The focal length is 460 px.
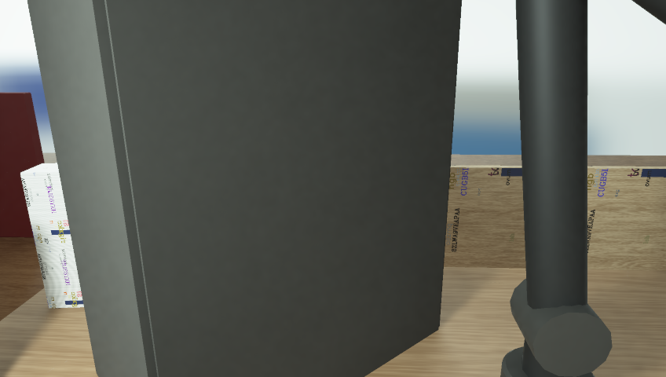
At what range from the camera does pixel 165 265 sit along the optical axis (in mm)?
360

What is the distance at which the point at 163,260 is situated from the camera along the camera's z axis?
1.176 ft

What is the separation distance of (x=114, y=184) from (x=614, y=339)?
0.663 metres

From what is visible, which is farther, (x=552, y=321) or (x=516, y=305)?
(x=516, y=305)

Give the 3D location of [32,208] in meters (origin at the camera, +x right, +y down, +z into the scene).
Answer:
(-0.444, 0.030, 0.674)

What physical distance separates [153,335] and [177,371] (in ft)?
0.147

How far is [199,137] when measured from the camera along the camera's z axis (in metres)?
0.356

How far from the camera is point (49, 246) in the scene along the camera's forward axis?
0.692 metres

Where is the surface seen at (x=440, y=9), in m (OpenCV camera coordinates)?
(0.120, -0.201, 0.512)

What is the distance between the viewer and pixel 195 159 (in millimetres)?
358

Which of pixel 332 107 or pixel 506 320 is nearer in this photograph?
pixel 332 107

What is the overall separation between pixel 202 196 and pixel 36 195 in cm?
44.5

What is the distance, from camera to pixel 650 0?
35.5 cm

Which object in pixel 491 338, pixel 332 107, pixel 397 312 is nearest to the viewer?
pixel 332 107

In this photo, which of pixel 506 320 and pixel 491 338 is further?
pixel 506 320

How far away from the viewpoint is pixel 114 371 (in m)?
0.483

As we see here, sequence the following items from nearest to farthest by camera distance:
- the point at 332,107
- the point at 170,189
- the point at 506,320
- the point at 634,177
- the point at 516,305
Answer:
1. the point at 170,189
2. the point at 332,107
3. the point at 516,305
4. the point at 506,320
5. the point at 634,177

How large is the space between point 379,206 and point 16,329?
57.0 cm

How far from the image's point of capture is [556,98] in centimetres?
40.9

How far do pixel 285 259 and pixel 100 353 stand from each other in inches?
10.52

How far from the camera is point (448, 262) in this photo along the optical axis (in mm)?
1069

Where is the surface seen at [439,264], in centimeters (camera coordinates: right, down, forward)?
(14.5, 10.4, 62.4)

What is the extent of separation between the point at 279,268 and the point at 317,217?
62mm
